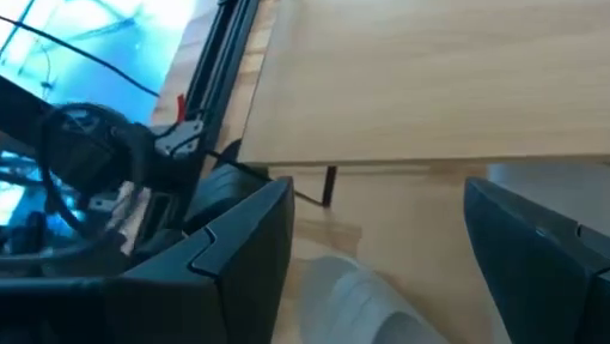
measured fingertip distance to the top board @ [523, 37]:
7.4in
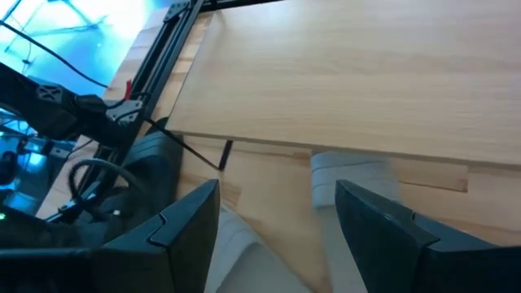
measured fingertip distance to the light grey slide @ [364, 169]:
10.5in
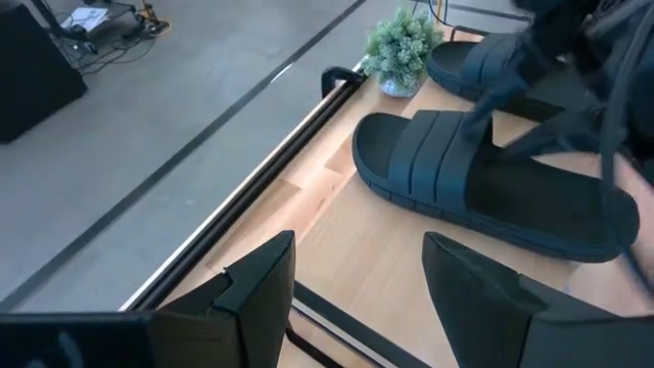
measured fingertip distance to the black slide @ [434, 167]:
7.0in
